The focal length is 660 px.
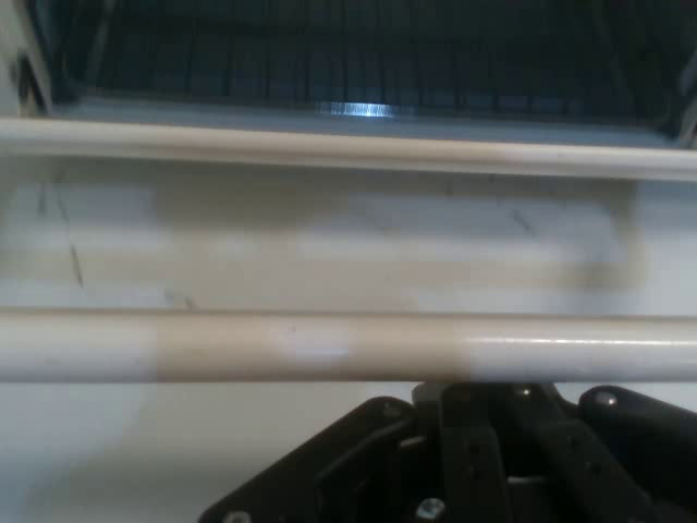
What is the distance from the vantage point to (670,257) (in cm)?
38.5

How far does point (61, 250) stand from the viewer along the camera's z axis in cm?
34.3

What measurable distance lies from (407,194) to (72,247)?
18.5 cm

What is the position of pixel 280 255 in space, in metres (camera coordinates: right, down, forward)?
(-0.037, -0.003, 0.356)

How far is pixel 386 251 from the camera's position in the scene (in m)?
0.365

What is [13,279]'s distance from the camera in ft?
1.089

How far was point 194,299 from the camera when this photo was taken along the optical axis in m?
0.338

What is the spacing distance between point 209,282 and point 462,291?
0.444 feet

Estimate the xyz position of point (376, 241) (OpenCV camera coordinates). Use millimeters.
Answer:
(15, -11, 368)

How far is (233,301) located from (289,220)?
5.8 cm

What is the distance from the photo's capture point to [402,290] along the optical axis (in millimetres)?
355

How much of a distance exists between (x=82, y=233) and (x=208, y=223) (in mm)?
65

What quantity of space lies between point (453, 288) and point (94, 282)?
0.188 m

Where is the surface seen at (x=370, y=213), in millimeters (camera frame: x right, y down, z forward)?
(12, -27, 376)

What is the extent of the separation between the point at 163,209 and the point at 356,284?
0.372ft

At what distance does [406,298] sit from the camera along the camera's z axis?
35.3 centimetres

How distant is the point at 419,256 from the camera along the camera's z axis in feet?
1.202

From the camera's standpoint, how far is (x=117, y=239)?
13.76 inches
